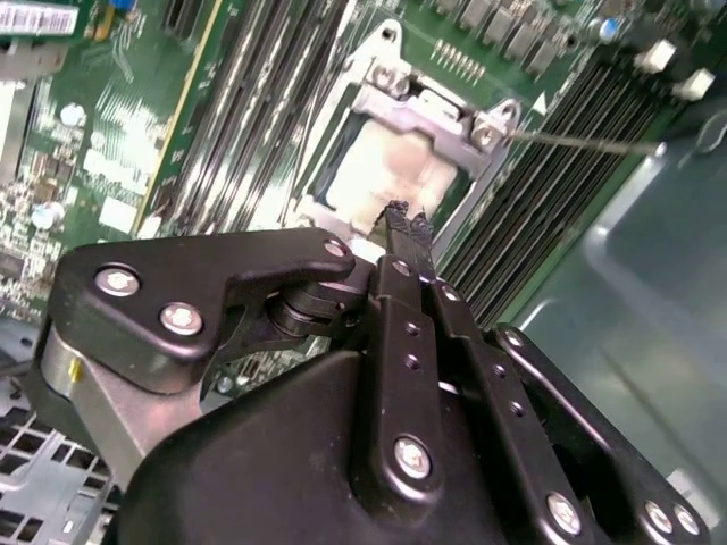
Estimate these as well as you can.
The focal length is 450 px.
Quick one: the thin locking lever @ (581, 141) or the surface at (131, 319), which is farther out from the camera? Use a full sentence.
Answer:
Comparing the surface at (131, 319) with the thin locking lever @ (581, 141), the object at greater depth is the thin locking lever @ (581, 141).
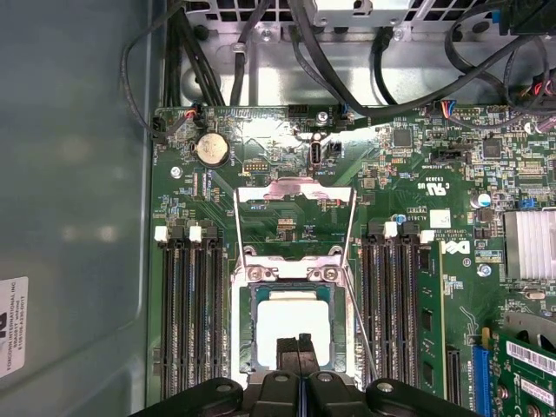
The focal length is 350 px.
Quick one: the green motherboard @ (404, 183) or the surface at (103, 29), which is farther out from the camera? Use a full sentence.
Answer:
Comparing the surface at (103, 29) with the green motherboard @ (404, 183), the object at greater depth is the green motherboard @ (404, 183).
